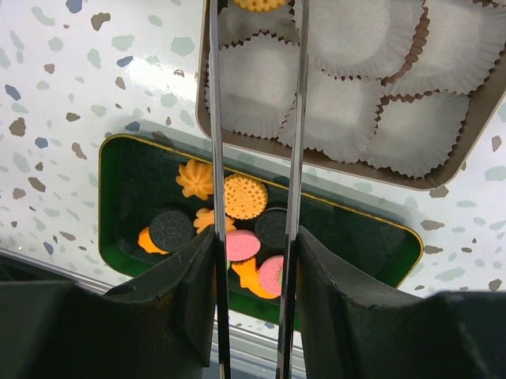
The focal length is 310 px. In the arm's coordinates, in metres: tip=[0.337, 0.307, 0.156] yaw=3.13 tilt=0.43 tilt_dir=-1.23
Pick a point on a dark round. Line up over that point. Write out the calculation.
Dark round: at (171, 228)
Where the gripper would land: (277, 163)
Error right in the image ≈ -0.109 m
Error up in the image ≈ -0.090 m
Image right, in the arm's axes = (cos(yaw), sin(yaw)) = (cos(3.13), sin(3.13)) = (-1.000, 0.012)
Image up, in the arm's axes = (-sin(yaw), cos(yaw)) = (-0.012, -1.000)
Move = error right * image right + error up * image up = -0.109 * (-1.000, 0.012) + (-0.090) * (-0.012, -1.000) = (0.110, 0.089) m
Target = tip + move = (0.337, 0.307) + (0.110, 0.089) = (0.447, 0.396) m
Length of the move = sqrt(0.110^2 + 0.089^2) = 0.141 m
Already lined up (within 0.02 m)? 0.141 >= 0.02, so no
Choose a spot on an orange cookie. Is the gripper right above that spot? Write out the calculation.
Orange cookie: at (245, 193)
Where the gripper would land: (277, 163)
Error right in the image ≈ -0.032 m
Error up in the image ≈ -0.047 m
Image right, in the arm's axes = (cos(yaw), sin(yaw)) = (cos(3.13), sin(3.13)) = (-1.000, 0.012)
Image up, in the arm's axes = (-sin(yaw), cos(yaw)) = (-0.012, -1.000)
Move = error right * image right + error up * image up = -0.032 * (-1.000, 0.012) + (-0.047) * (-0.012, -1.000) = (0.033, 0.047) m
Target = tip + move = (0.337, 0.307) + (0.033, 0.047) = (0.370, 0.354) m
Length of the move = sqrt(0.033^2 + 0.047^2) = 0.057 m
Lined up (within 0.02 m)? 0.057 >= 0.02, so no
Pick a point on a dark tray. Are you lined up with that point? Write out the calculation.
Dark tray: at (139, 167)
Where the gripper would land: (277, 163)
Error right in the image ≈ -0.143 m
Error up in the image ≈ -0.034 m
Image right, in the arm's axes = (cos(yaw), sin(yaw)) = (cos(3.13), sin(3.13)) = (-1.000, 0.012)
Image up, in the arm's axes = (-sin(yaw), cos(yaw)) = (-0.012, -1.000)
Move = error right * image right + error up * image up = -0.143 * (-1.000, 0.012) + (-0.034) * (-0.012, -1.000) = (0.143, 0.032) m
Target = tip + move = (0.337, 0.307) + (0.143, 0.032) = (0.480, 0.339) m
Length of the move = sqrt(0.143^2 + 0.032^2) = 0.147 m
Lined up (within 0.02 m)? 0.147 >= 0.02, so no
